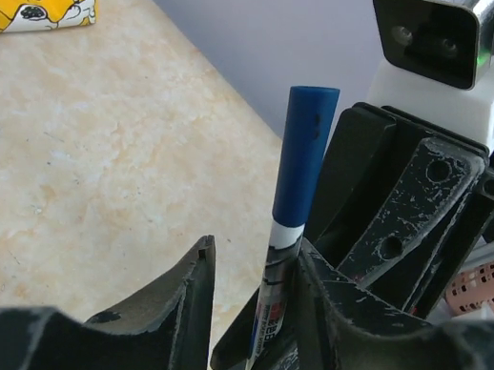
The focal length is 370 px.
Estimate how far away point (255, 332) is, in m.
0.137
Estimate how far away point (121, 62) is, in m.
0.575
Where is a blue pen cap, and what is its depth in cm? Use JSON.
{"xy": [311, 106], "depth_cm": 8.9}
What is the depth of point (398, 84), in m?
0.161
